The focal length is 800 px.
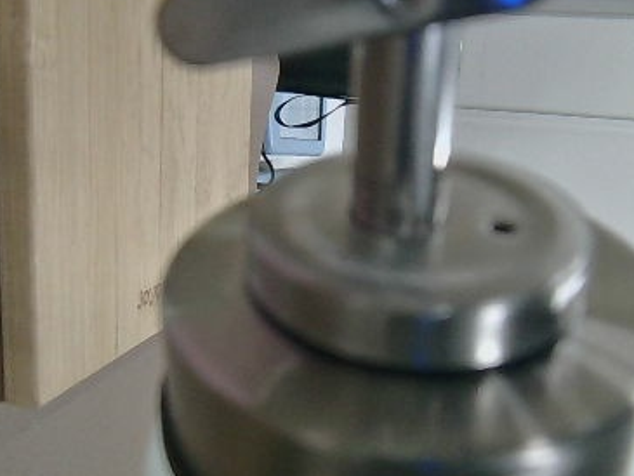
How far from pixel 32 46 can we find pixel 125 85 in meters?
0.072

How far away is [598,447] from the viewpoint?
7.49 inches

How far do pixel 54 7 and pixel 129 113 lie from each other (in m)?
0.072

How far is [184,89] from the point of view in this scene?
0.426m

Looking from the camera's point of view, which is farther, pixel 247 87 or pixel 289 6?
pixel 247 87

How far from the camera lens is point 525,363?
7.61 inches

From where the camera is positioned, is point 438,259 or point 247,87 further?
point 247,87

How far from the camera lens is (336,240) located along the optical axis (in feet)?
0.644

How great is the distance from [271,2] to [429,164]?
0.052 m

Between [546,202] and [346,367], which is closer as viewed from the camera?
[346,367]

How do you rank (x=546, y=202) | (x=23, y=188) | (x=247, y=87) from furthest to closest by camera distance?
(x=247, y=87) → (x=23, y=188) → (x=546, y=202)

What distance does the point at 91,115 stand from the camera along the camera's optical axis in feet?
1.120

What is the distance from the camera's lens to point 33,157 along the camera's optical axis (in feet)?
1.005

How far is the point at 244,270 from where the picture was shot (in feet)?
0.691

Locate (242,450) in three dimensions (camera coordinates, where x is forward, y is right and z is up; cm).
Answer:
(18.0, -1.7, -4.8)

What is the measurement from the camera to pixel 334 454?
169 mm

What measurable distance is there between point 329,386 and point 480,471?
3.7 cm

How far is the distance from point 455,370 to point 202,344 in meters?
0.061

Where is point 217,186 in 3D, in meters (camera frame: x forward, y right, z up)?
(0.487, -0.060, 0.031)

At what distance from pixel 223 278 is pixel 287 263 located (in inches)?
1.41

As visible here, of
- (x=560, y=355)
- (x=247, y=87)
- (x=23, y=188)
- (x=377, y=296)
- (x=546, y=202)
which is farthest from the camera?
(x=247, y=87)

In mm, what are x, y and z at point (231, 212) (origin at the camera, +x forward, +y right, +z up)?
(264, -28, 8)

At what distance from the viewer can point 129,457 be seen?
1.465 feet
